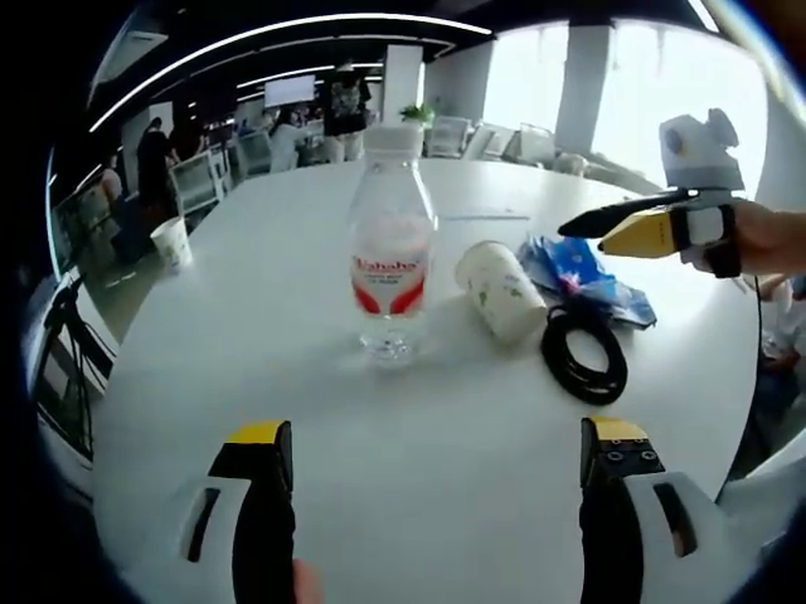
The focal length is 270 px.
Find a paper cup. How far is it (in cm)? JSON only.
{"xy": [501, 292], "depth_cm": 22.2}
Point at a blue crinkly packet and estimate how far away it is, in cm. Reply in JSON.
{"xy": [582, 279], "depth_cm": 29.1}
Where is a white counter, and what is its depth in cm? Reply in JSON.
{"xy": [252, 340], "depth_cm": 22.4}
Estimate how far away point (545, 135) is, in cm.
182.5
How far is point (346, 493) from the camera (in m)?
0.139
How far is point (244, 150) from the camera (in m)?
1.978
